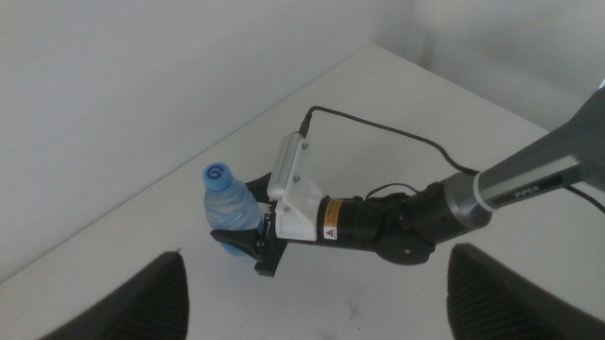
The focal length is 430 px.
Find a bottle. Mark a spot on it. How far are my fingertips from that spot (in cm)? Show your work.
Where the fingertips would meet: pixel (320, 275), depth ≈ 11.9 cm
Bottle: pixel (230, 202), depth ≈ 49.2 cm
Forward = object depth − fingertip depth = 49.2 − 11.9 = 37.3 cm
Right of the fingertips ≈ -9.2 cm
Down from the fingertips ≈ 0.6 cm
Straight-line distance = √(forward² + right² + down²) = √(37.3² + (-9.2)² + 0.6²) = 38.4 cm
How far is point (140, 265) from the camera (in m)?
0.61
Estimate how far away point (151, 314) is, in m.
0.09
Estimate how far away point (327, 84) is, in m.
0.84
